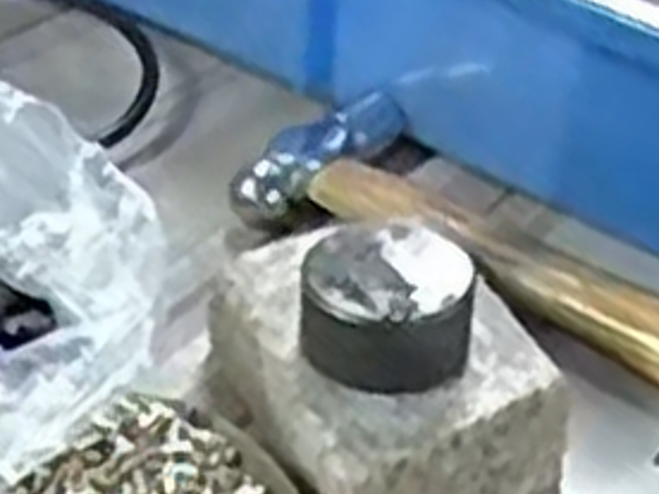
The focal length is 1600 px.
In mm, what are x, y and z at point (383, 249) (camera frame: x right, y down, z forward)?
(12, 0, 362)

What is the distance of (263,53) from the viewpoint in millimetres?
509

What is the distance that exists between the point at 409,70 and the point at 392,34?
1.2cm

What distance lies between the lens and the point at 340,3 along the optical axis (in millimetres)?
474

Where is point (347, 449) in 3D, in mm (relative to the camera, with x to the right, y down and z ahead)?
(4, 42, 338)

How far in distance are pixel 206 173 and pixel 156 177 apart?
0.048 feet

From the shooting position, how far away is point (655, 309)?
0.400m

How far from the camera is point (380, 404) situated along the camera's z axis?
1.140ft

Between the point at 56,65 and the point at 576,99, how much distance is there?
18.2 cm

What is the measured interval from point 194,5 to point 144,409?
0.651ft

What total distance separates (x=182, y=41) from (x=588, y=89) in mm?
161

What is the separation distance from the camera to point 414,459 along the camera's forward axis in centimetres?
34.0

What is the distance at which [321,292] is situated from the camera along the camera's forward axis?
0.348 meters

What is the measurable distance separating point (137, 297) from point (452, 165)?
146 millimetres

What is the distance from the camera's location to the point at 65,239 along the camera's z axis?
0.371 metres

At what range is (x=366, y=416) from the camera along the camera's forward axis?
0.345 metres

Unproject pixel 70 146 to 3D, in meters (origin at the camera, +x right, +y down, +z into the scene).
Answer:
(-0.058, -0.023, 0.369)

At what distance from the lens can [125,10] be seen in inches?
21.33
